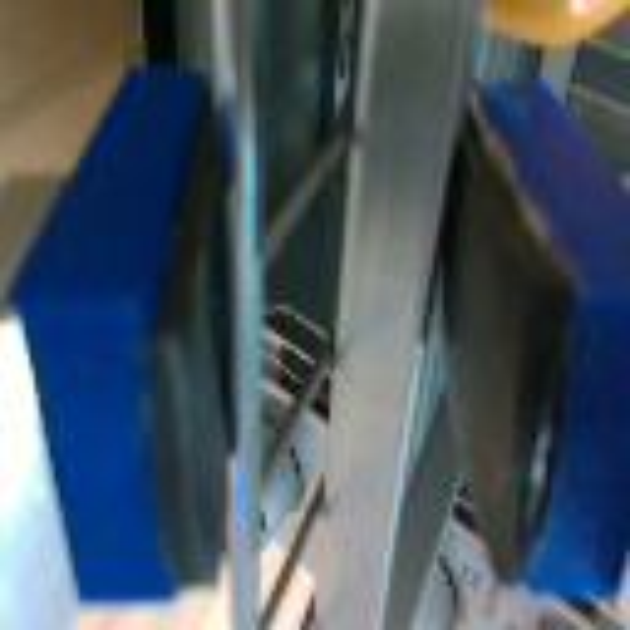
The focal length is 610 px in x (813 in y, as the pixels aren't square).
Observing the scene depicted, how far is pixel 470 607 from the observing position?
0.229m

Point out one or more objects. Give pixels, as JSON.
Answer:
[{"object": "clamp", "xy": [346, 346]}, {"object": "bread", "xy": [558, 12]}]

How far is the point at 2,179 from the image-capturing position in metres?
0.175
